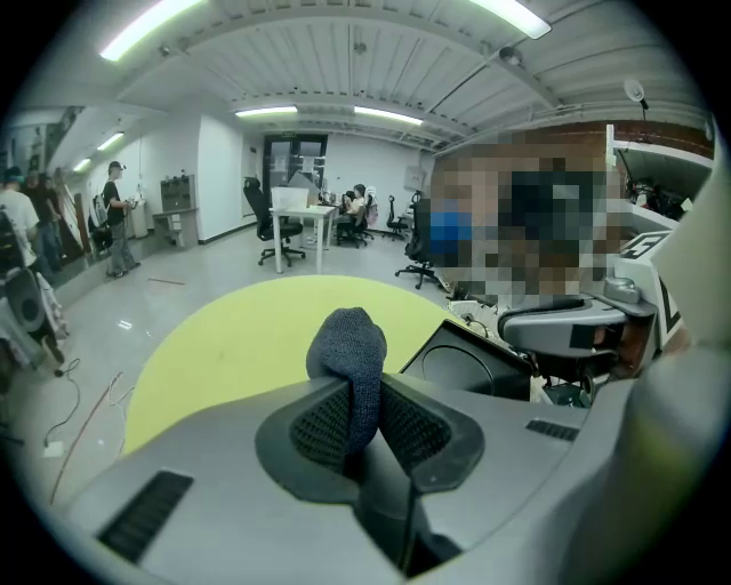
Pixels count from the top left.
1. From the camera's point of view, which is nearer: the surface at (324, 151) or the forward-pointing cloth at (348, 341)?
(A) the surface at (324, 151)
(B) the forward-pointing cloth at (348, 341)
B
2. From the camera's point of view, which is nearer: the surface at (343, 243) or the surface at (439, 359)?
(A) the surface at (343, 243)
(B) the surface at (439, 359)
B
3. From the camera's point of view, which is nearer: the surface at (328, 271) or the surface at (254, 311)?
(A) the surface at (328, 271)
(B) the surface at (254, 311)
B
